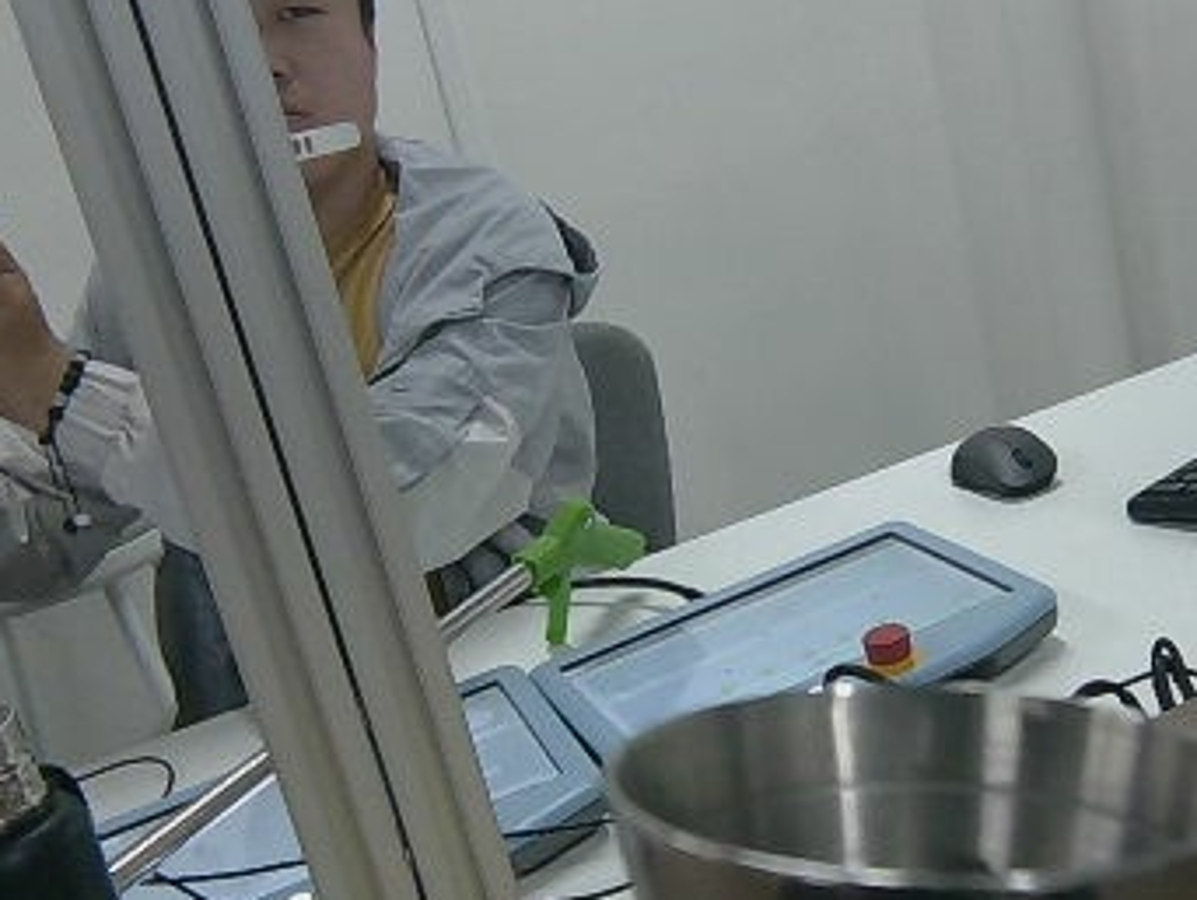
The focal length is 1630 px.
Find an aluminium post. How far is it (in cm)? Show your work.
Pixel: (215, 365)
Opposite edges: (136, 367), (336, 304)
Size in pixels = sqrt((336 - 136)^2 + (367 - 304)^2) = 210 px
Real size: about 6.0 cm
Depth = focal length * real size / size in pixels = 1630 * 6.0 / 210 = 46.6 cm
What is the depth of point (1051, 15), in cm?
245.4
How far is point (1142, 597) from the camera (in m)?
1.051
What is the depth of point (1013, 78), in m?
2.474
